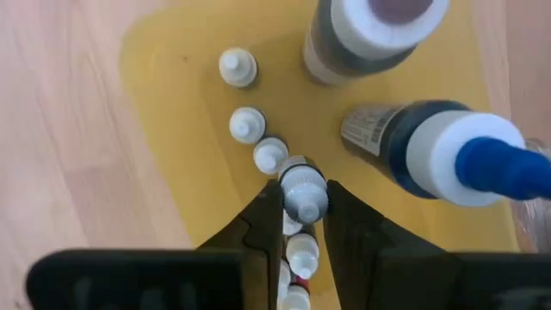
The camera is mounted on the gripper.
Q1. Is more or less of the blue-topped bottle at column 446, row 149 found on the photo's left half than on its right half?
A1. less

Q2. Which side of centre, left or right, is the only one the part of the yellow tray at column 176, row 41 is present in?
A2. left

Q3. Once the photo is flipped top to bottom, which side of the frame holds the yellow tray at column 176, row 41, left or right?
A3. left

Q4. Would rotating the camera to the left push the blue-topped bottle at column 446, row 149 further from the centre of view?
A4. yes

